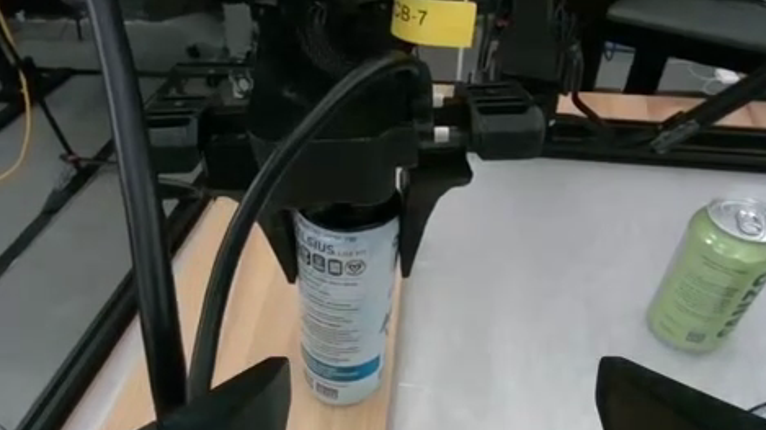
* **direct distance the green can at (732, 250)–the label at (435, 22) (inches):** 11.6
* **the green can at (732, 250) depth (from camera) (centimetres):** 36.4
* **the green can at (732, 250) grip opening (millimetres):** 65
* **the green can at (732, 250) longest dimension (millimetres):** 128
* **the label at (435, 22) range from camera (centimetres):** 18.3
